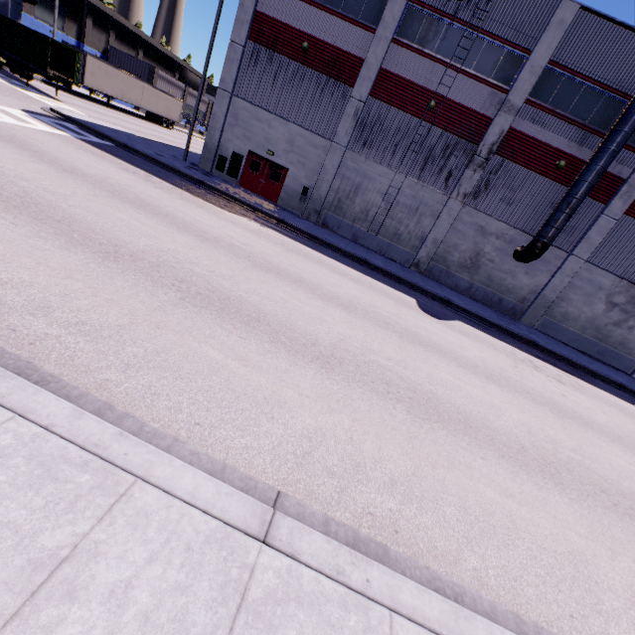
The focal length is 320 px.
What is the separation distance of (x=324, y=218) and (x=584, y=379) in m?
16.9

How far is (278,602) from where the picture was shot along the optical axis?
2480mm

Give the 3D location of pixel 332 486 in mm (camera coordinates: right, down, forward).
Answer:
(187, 2105, 3960)

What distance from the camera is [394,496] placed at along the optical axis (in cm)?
423

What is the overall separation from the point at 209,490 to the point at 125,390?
1806mm

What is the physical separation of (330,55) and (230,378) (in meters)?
21.2

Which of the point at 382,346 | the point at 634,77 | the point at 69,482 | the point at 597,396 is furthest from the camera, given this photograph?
the point at 634,77

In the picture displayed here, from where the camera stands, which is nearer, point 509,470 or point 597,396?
point 509,470

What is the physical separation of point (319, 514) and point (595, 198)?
77.0 ft

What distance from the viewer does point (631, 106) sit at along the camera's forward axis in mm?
15379

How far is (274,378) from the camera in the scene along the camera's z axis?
212 inches

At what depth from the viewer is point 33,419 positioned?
2.89 meters

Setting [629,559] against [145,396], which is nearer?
[145,396]

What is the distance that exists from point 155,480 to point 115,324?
2949mm

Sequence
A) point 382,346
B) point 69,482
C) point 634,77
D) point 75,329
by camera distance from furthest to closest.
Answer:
point 634,77, point 382,346, point 75,329, point 69,482

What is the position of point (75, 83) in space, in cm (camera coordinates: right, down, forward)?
(-1799, -1734, 2361)

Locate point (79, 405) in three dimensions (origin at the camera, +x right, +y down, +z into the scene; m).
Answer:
(-2.57, 0.95, 3.42)

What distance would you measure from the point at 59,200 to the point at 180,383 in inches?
279

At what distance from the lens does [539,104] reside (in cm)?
1735

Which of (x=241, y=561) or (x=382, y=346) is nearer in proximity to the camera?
(x=241, y=561)

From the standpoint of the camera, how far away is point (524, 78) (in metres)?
16.9

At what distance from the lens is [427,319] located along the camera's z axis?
1288 cm

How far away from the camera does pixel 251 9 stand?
60.1ft
